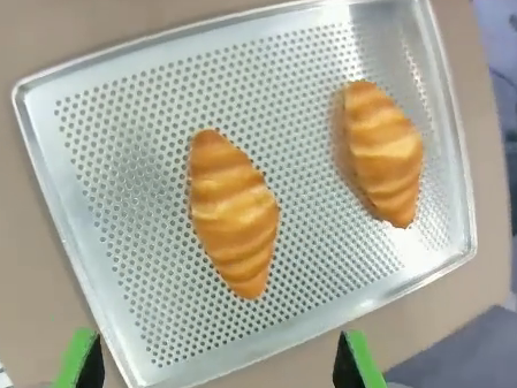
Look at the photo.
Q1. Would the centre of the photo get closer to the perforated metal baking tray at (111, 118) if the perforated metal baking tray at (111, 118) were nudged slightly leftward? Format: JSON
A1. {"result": "no"}

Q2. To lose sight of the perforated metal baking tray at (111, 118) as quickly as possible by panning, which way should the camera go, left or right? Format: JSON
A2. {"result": "right"}

